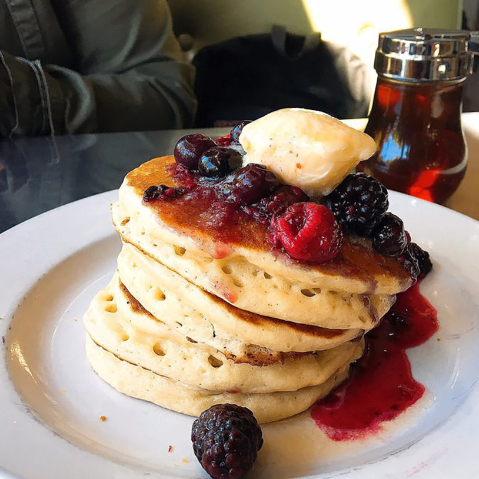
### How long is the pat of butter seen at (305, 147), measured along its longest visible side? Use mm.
Approximately 59 millimetres

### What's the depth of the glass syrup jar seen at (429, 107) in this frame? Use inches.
Approximately 19.2 inches

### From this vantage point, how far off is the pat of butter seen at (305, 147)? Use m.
Approximately 0.366 metres

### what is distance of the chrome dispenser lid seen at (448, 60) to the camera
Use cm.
Approximately 46.8 centimetres

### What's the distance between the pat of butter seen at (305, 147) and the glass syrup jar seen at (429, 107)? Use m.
Approximately 0.152 metres

